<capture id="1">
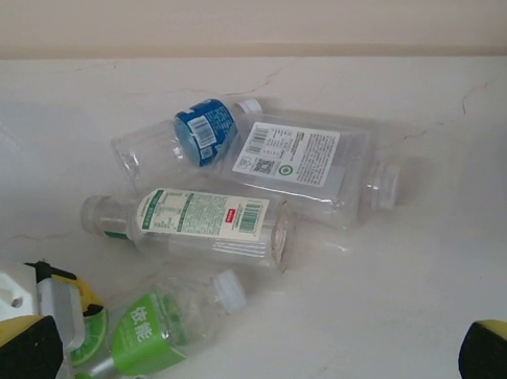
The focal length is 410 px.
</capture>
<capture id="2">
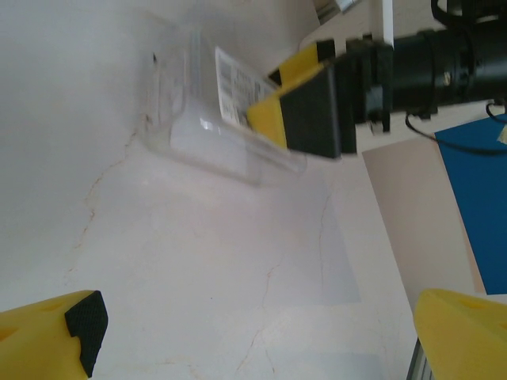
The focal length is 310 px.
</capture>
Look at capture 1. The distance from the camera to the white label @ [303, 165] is 36.0 centimeters.
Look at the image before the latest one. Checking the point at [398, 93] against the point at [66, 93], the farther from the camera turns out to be the point at [66, 93].
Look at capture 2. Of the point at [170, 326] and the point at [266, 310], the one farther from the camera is the point at [266, 310].
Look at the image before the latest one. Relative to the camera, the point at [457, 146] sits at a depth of 39.0 centimeters.
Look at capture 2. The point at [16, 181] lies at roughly 14.7 centimeters from the camera.
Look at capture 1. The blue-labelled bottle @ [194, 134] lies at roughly 40.0 centimeters from the camera.
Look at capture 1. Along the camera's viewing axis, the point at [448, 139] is 39.6 centimeters out.
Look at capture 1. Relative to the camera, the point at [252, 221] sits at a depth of 32.2 centimeters.
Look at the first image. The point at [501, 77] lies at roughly 41.9 centimeters from the camera.
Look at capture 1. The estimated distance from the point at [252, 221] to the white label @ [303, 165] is 7.4 centimeters.
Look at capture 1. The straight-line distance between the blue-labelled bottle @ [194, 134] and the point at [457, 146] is 25.2 centimeters.
